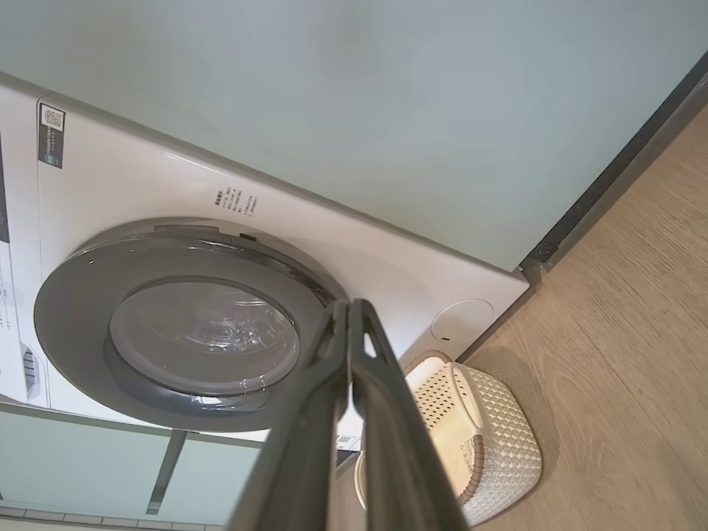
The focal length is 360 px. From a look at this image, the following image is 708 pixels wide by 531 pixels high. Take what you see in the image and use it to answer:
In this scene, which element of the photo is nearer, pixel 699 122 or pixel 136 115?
pixel 136 115

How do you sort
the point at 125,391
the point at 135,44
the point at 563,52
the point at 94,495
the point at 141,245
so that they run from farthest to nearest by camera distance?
the point at 94,495 > the point at 125,391 > the point at 141,245 > the point at 563,52 > the point at 135,44

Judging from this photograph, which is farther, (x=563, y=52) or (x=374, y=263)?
(x=374, y=263)

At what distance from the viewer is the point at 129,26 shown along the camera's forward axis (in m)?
0.328

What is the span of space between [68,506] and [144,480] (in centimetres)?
29.3

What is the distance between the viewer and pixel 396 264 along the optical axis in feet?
1.780

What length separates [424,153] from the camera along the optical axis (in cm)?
44.2

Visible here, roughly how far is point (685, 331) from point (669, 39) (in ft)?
1.103

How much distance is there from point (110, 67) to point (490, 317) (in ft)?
2.077

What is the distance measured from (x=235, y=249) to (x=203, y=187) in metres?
0.084

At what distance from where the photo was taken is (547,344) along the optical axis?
0.575 meters

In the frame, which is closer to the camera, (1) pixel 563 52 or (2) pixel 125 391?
(1) pixel 563 52

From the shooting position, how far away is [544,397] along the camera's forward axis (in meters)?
0.552

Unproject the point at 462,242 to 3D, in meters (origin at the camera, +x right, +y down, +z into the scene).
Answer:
(0.158, -0.034, 0.533)

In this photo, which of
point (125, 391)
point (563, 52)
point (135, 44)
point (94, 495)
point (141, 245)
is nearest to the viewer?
point (135, 44)

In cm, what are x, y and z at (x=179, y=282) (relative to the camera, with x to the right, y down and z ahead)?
(-24.0, 2.3, 49.6)

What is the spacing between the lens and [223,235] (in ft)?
1.466

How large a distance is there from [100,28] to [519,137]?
1.508ft

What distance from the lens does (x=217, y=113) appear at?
386 millimetres

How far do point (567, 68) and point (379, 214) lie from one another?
10.70 inches

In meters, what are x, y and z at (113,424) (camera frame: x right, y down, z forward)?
(-0.495, 0.328, 0.732)

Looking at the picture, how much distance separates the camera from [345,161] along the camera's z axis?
43.7 cm

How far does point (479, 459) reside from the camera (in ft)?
1.470
